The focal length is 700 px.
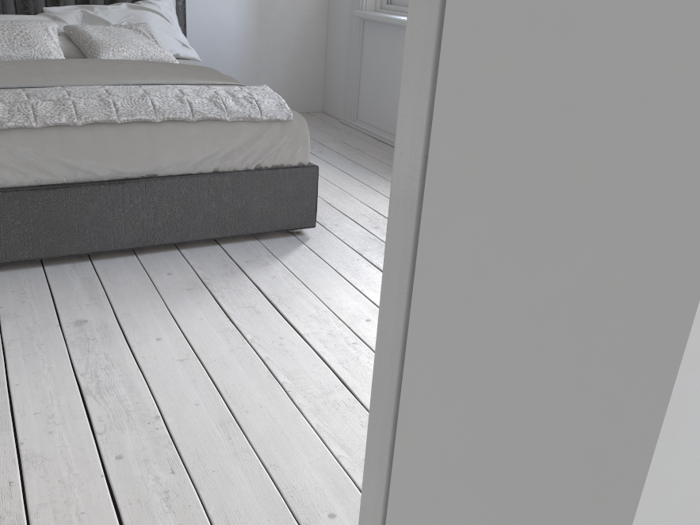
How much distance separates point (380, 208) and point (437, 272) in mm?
3051

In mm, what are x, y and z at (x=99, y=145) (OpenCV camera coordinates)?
(-909, -424, 2536)

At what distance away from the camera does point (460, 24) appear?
1.48ft

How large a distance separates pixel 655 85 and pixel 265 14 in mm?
5259

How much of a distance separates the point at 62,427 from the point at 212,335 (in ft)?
1.93

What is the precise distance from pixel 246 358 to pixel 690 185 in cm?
189

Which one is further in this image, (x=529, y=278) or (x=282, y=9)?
(x=282, y=9)

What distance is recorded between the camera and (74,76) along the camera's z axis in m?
3.14

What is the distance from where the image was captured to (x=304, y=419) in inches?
73.2

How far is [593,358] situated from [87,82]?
3182 millimetres

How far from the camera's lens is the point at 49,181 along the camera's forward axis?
8.30 ft

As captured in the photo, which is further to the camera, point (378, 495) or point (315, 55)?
point (315, 55)

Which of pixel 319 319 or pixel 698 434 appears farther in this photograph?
pixel 319 319

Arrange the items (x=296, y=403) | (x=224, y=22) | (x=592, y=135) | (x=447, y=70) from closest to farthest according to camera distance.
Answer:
(x=592, y=135) → (x=447, y=70) → (x=296, y=403) → (x=224, y=22)

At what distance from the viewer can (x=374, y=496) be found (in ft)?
2.18

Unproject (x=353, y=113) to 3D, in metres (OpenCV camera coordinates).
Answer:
(0.03, -1.11, 5.26)

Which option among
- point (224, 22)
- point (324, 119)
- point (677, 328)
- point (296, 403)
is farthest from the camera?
point (324, 119)

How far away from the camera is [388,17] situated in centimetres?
454

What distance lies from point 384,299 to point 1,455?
4.67ft

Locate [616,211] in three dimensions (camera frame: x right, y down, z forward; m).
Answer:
(0.13, -0.03, 0.36)

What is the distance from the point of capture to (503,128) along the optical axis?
0.43m

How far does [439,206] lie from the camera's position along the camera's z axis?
0.50 meters

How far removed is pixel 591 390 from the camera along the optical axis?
391mm
